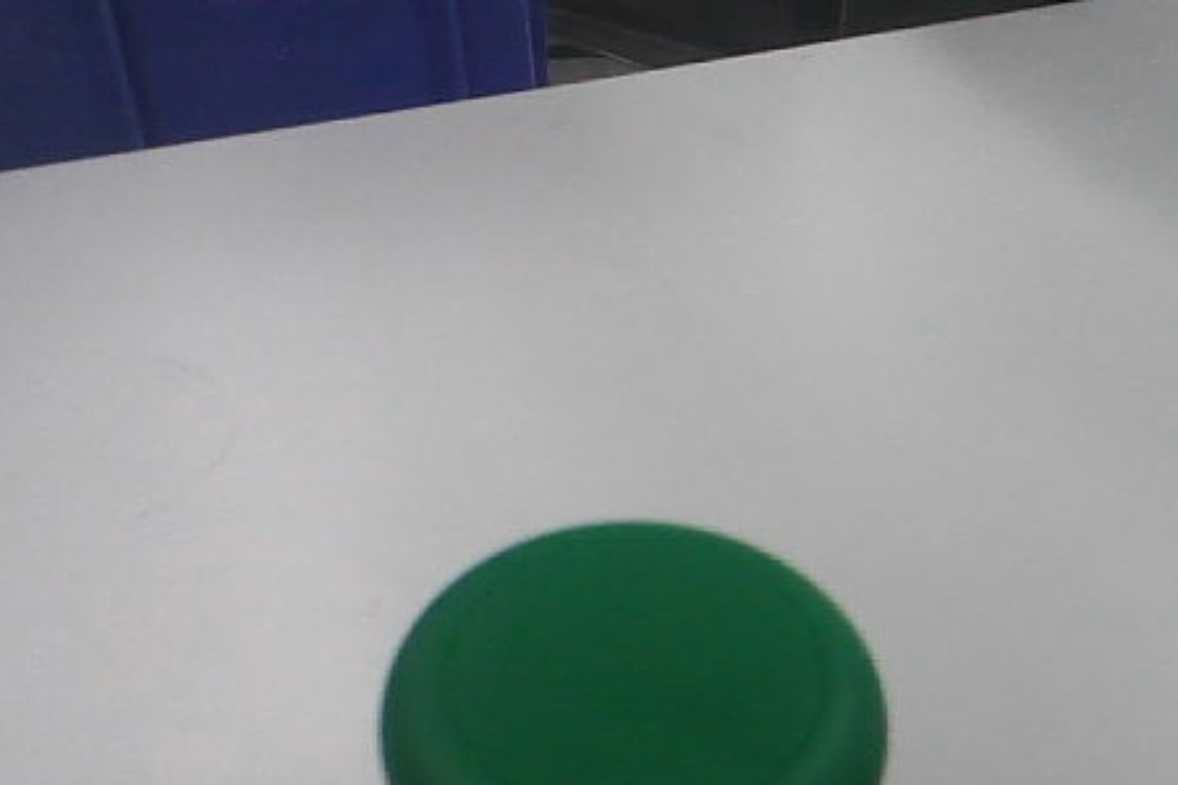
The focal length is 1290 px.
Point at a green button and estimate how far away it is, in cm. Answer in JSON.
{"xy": [634, 718], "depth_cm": 9.2}
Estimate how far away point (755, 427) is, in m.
0.250
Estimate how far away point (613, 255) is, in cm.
30.2
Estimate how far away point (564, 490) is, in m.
0.236
